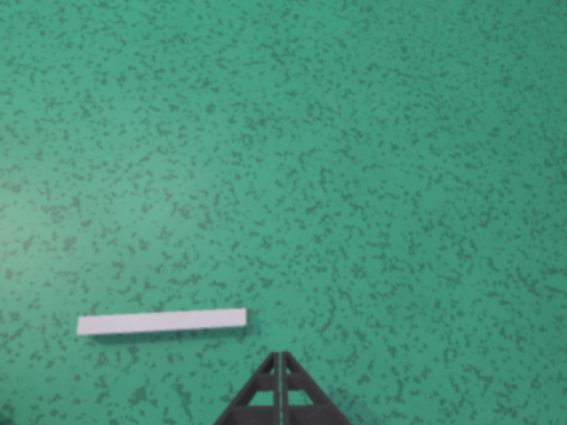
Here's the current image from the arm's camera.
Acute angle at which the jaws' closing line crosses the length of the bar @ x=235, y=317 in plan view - 3°
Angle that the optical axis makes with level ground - 67°
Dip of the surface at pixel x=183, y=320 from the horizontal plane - 0°
